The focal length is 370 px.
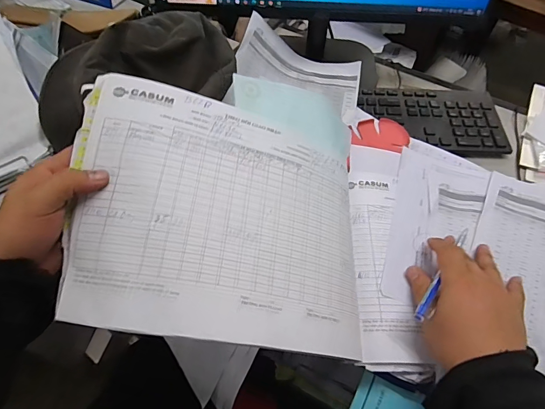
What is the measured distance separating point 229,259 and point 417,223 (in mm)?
235

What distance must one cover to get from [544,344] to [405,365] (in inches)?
5.54

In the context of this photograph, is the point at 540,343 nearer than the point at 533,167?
Yes

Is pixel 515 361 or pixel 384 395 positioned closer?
pixel 515 361

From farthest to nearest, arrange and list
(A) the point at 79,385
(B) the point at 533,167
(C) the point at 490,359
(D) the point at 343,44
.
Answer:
(A) the point at 79,385, (D) the point at 343,44, (B) the point at 533,167, (C) the point at 490,359

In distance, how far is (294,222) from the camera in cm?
33.7

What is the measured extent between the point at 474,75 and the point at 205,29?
4.139 ft

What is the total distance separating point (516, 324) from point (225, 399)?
281mm

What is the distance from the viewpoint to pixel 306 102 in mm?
391

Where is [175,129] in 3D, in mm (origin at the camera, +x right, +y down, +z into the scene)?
(-84, -65, 326)

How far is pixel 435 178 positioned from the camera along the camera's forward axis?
0.46 meters

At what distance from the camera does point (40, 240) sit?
0.28 m

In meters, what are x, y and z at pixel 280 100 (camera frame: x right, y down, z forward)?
(0.009, -0.107, 0.380)

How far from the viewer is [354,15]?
1.848 ft

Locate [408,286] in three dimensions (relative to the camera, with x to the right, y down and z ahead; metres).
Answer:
(0.139, 0.084, 0.374)

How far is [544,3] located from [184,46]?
1.55 metres

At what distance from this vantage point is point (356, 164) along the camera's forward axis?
448 millimetres

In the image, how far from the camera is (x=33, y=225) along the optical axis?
274 mm

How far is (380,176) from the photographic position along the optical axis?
1.451 ft

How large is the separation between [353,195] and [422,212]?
0.09 meters

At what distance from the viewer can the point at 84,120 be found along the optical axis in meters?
0.32

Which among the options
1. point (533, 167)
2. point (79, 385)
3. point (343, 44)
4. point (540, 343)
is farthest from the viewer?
point (79, 385)

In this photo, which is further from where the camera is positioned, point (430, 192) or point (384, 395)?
point (430, 192)
